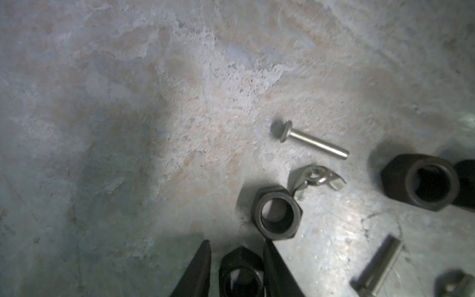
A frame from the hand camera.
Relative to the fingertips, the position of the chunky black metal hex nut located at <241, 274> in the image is lower.
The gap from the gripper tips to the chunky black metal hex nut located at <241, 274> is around 1.4 cm.
